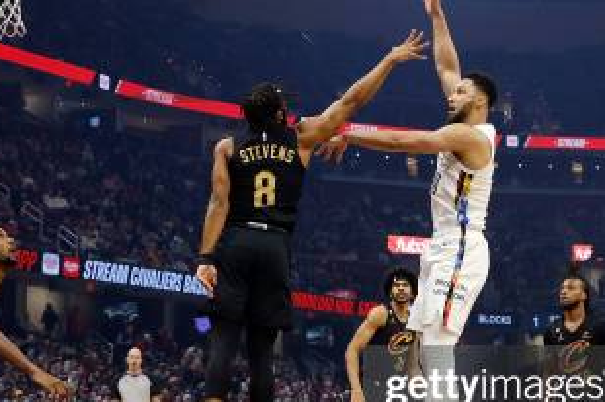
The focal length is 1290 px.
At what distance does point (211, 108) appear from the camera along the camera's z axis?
39544mm

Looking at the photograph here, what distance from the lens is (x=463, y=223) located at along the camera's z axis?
818 cm

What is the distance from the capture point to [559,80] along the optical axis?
51.8m

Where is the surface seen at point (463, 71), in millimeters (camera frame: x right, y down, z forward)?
(6222, -5007, 50606)

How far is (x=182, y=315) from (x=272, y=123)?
2998 cm

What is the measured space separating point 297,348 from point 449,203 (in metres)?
31.6

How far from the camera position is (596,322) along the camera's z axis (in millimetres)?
10194

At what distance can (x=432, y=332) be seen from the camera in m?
8.13

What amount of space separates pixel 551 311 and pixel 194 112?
14174 millimetres

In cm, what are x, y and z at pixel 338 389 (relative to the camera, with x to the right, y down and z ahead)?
(101, 525, 3586)

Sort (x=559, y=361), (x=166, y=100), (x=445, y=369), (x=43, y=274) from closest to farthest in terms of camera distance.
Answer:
(x=445, y=369)
(x=559, y=361)
(x=43, y=274)
(x=166, y=100)

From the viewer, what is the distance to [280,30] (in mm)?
46085

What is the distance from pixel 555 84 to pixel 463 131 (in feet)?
147

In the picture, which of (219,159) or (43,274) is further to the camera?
(43,274)

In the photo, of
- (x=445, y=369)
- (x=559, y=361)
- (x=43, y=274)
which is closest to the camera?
(x=445, y=369)

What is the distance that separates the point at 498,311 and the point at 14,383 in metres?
23.2

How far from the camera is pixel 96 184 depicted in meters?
34.8

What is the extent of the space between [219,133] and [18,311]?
1165 centimetres

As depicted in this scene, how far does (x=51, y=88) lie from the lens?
121 feet

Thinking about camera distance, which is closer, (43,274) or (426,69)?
(43,274)

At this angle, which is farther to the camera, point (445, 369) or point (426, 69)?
point (426, 69)

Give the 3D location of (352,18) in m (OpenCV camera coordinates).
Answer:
(1.81, -6.64, 47.65)

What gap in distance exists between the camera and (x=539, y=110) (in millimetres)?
50536
